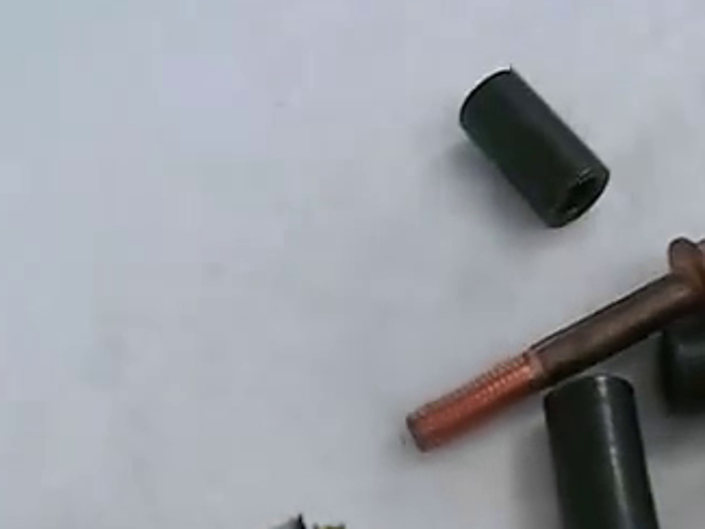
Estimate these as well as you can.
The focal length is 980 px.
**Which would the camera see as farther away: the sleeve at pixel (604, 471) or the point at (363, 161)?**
the point at (363, 161)

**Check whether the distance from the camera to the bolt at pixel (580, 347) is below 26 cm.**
yep

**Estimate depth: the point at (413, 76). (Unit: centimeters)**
~25.7 cm

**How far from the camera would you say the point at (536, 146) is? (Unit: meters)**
~0.221 m

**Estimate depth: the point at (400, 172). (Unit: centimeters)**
~24.1 cm

